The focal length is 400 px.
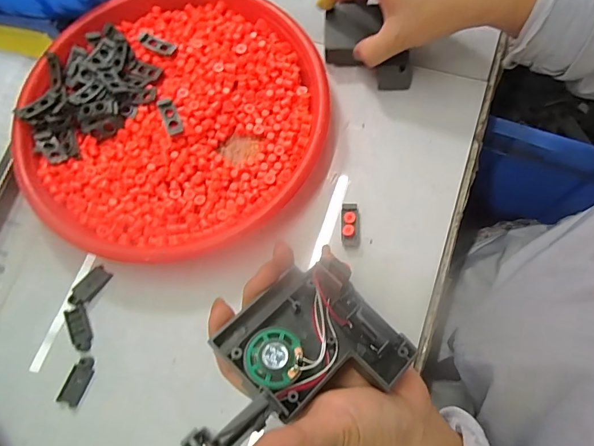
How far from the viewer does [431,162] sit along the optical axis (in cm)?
33.7

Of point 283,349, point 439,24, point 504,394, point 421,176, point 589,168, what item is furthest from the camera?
point 589,168

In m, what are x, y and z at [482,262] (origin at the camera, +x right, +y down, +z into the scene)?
(0.182, 0.039, 0.378)

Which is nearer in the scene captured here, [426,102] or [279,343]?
[279,343]

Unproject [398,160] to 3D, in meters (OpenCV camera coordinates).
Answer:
(0.087, -0.052, 0.339)

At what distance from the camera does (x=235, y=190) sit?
13.29 inches

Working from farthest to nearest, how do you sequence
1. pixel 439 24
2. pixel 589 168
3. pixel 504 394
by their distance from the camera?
pixel 589 168 → pixel 439 24 → pixel 504 394

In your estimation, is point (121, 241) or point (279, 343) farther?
point (121, 241)

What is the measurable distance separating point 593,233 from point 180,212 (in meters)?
0.285

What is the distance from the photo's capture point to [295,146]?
1.117ft

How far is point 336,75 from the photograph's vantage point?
0.376m

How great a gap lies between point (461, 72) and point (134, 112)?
0.287 m

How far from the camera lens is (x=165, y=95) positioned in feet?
1.203

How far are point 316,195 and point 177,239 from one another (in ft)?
0.377

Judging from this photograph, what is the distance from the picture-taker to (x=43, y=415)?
0.303 meters

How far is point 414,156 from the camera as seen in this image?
33.9 centimetres

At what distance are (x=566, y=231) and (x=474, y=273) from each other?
0.444 feet

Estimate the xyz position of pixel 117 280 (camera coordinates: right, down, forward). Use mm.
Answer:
(-141, 47, 334)

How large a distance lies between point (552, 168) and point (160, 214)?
38.1cm

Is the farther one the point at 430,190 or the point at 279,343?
the point at 430,190

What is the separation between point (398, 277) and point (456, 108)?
16.0 centimetres

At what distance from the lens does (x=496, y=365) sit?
0.756 feet

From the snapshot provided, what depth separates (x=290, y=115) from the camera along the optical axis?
0.349 m
